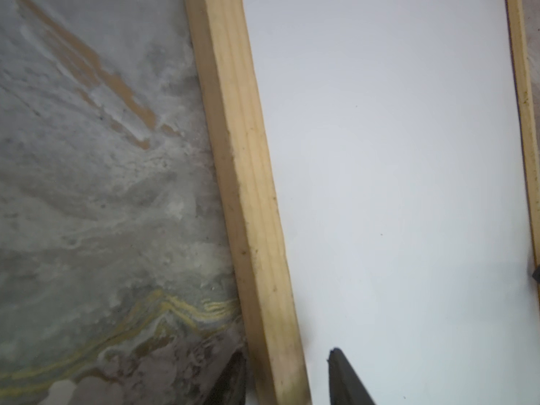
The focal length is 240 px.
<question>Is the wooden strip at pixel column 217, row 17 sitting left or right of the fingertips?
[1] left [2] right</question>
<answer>[1]</answer>
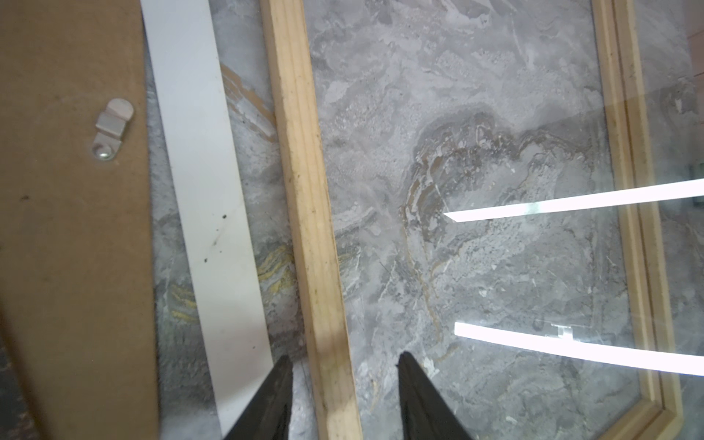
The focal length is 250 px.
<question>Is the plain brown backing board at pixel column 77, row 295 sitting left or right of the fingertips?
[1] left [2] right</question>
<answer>[1]</answer>
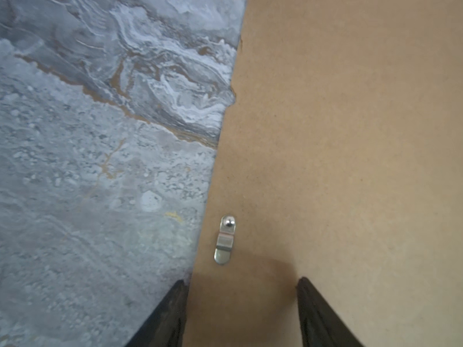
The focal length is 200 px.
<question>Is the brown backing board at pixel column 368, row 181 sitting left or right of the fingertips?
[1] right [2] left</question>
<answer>[1]</answer>
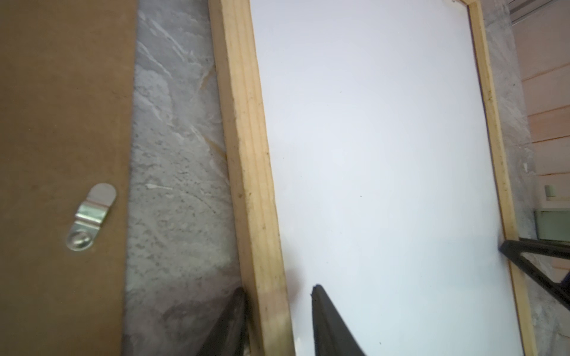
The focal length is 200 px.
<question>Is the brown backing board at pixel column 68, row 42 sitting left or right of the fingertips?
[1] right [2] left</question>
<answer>[2]</answer>
